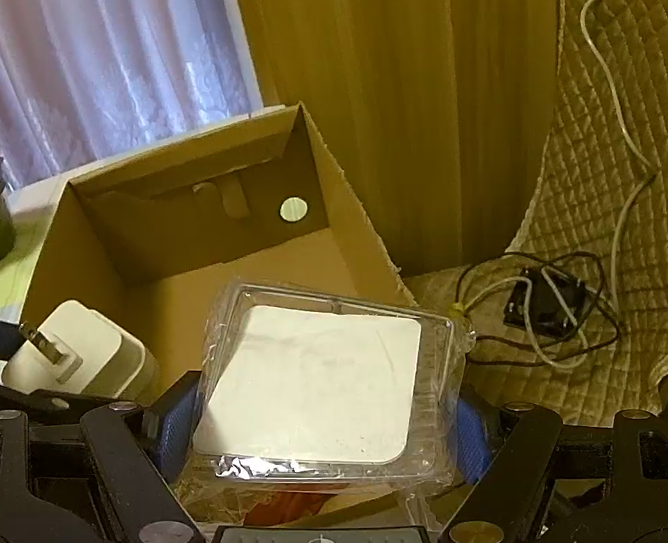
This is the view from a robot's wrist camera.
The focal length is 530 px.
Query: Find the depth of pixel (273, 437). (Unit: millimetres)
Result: Estimated at 116 mm.
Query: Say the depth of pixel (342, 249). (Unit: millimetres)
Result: About 454 mm.
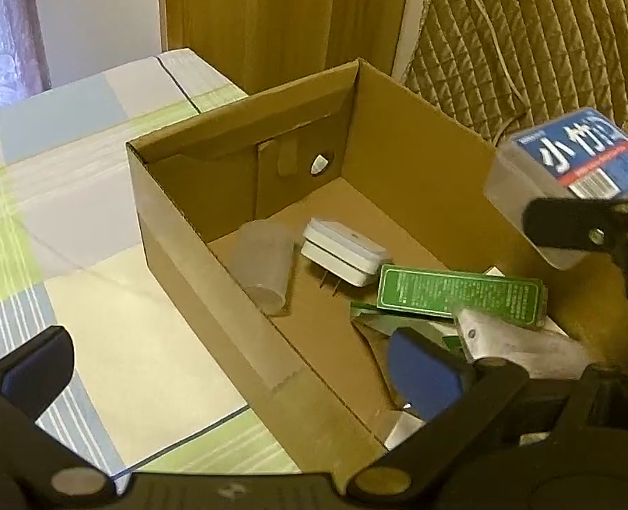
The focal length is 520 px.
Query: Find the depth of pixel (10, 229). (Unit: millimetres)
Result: Estimated at 406 mm.
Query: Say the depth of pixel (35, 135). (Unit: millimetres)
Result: About 492 mm.
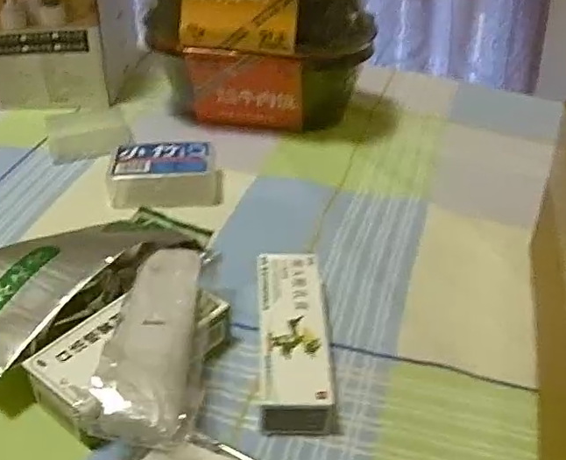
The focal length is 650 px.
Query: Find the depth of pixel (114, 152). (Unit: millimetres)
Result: Estimated at 521 mm.
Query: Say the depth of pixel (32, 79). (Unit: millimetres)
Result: About 635 mm.
